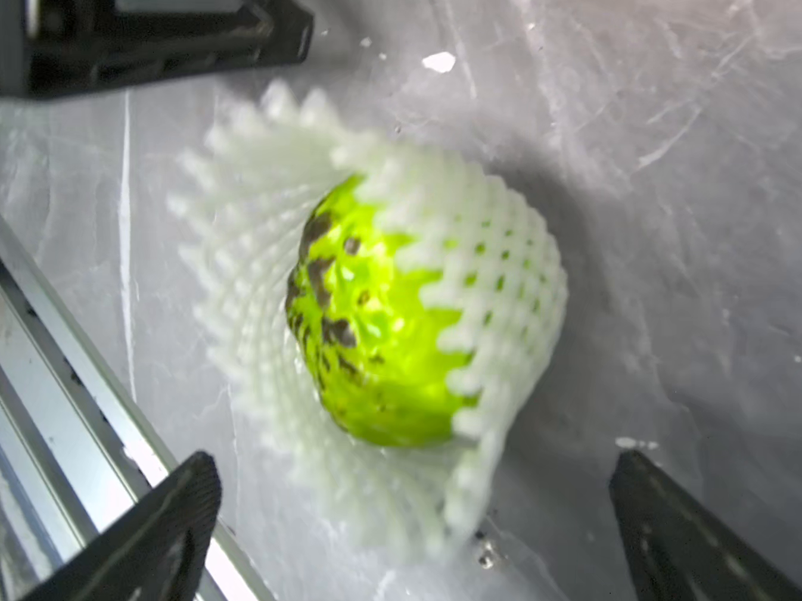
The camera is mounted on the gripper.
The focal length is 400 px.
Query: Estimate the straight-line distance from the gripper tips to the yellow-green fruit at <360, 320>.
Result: I estimate 3.7 centimetres.
